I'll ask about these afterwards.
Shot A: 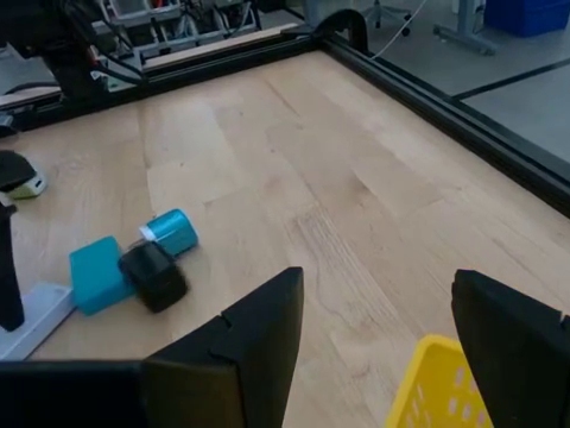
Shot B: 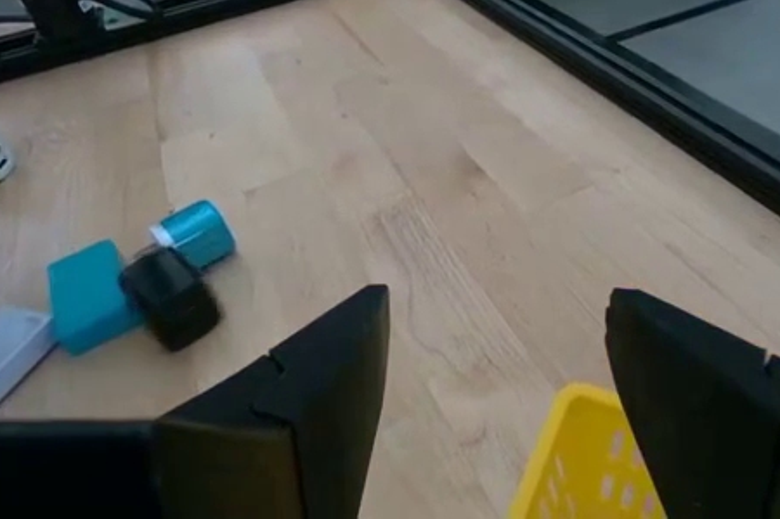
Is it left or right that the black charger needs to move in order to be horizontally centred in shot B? right
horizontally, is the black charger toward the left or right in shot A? left
